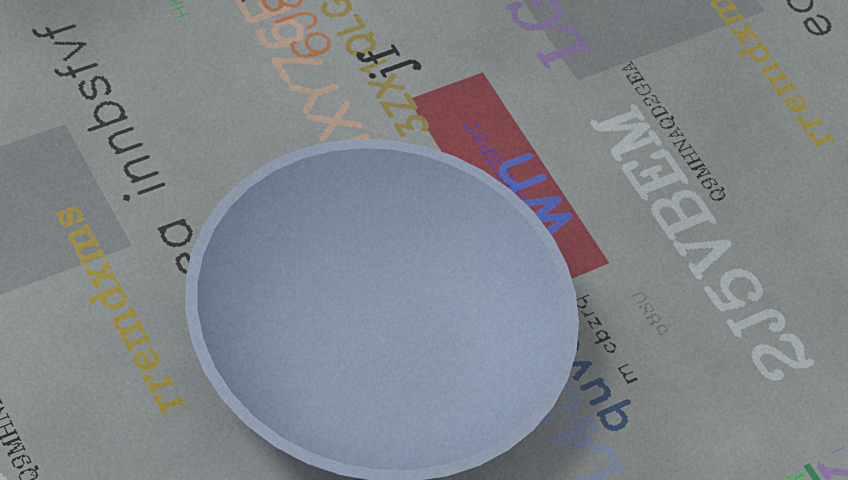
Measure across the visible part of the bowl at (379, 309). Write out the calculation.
Real size ~ 9.8 cm
Opposite edges: (185, 309), (577, 309)
Apparent size = 577 - 185 = 392 px
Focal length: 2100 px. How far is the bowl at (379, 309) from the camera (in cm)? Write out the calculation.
Distance from the camera = focal length * real size / apparent size = 2100 * 9.8 / 392 = 52.5 cm
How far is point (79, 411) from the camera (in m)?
0.521
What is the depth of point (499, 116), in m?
0.590
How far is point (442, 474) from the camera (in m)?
0.498
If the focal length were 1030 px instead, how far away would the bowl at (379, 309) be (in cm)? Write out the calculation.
Distance from the camera = focal length * real size / apparent size = 1030 * 9.8 / 392 = 25.8 cm
